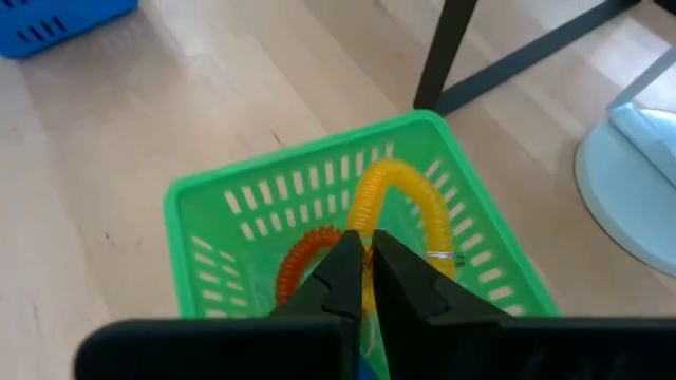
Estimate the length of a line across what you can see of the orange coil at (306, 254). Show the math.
Actual span ≈ 3.8 cm
Opposite edges: (276, 289), (331, 226)
Span in pixels = √((331 − 276)² + (289 − 226)²) = 84 px
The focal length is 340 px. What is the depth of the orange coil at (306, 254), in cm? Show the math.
Distance = focal length × actual span ÷ span in pixels = 340 × 3.8 ÷ 84 = 15.4 cm
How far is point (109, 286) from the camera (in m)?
0.164
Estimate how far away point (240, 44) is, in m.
0.237
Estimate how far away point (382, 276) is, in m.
0.089
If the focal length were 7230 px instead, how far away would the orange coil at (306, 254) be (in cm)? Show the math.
Distance = focal length × actual span ÷ span in pixels = 7230 × 3.8 ÷ 84 = 327.1 cm
